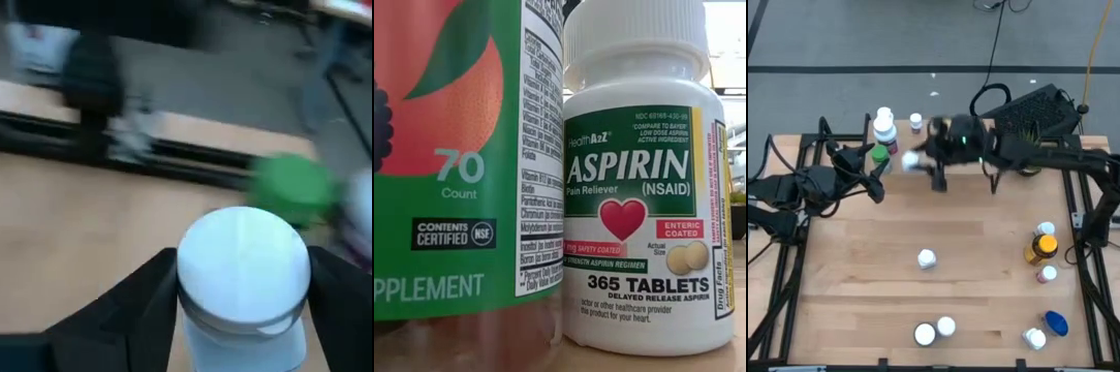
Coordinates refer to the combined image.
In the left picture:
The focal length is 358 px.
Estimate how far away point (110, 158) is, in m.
0.511
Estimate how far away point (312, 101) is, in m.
2.743
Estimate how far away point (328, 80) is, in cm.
310.5
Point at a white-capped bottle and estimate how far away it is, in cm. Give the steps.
Position in the image: (245, 288)
Edges: (180, 301), (305, 301)
Apparent size = 305 - 180 = 125 px
Physical size ≈ 3.3 cm
Depth = focal length * physical size / apparent size = 358 * 3.3 / 125 = 9.5 cm
